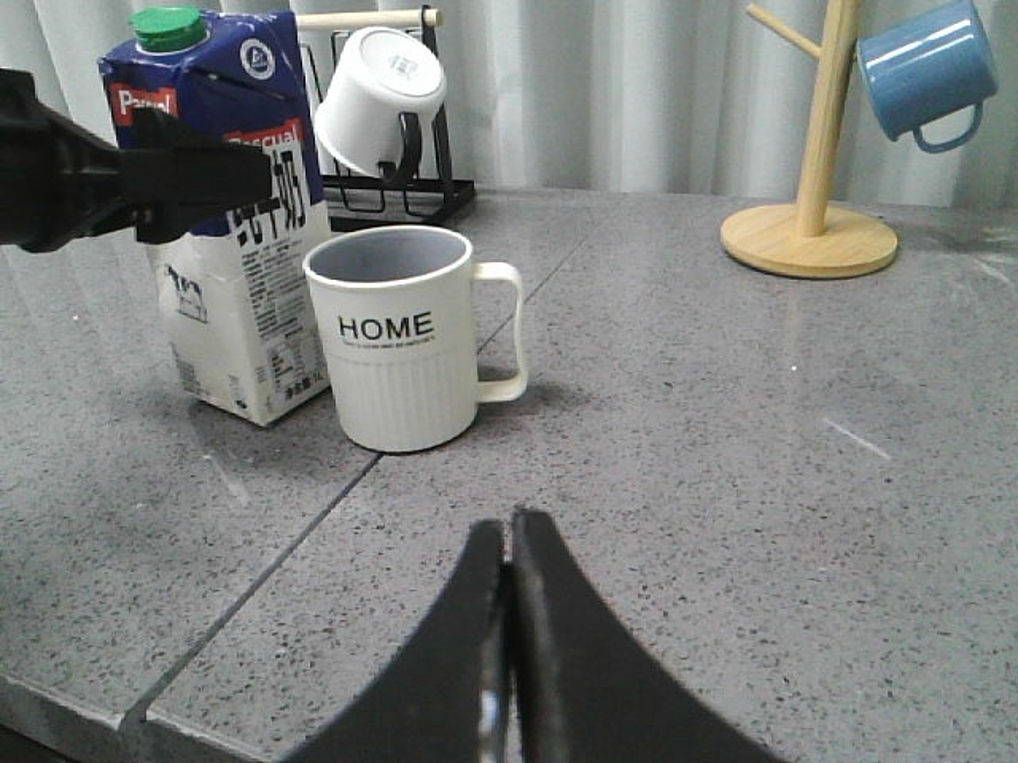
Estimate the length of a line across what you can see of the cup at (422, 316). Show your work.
True span ≈ 11.4 cm
Opposite edges: (401, 226), (451, 438)
Span in pixels = √((451 - 401)² + (438 - 226)²) = 218 px
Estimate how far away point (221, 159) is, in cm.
33.5
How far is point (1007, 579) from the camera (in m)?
0.304
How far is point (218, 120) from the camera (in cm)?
35.5
